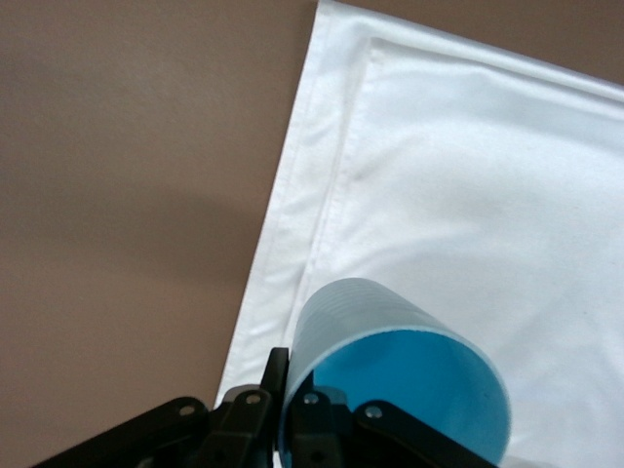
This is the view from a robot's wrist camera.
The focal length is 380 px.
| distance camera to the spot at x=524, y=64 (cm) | 27.0 |
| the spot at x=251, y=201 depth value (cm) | 29.5 |
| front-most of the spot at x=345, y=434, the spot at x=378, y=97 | spot at x=345, y=434 |
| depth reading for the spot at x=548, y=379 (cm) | 33.8 |
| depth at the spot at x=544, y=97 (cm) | 27.4 |
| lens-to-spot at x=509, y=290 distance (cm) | 31.6 |
